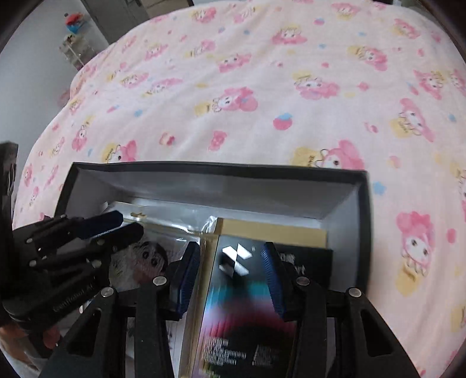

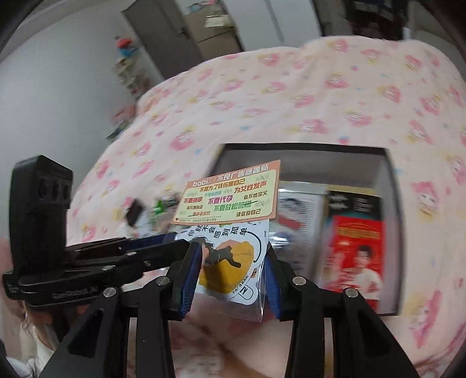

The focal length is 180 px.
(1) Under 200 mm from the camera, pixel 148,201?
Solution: Nope
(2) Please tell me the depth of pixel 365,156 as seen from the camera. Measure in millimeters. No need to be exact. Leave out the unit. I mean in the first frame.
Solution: 184
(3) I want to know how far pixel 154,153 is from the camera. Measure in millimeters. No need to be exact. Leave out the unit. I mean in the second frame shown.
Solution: 568
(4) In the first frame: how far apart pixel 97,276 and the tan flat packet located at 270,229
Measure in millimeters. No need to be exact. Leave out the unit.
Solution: 146
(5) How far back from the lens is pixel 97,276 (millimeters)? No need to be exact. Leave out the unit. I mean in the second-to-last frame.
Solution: 80
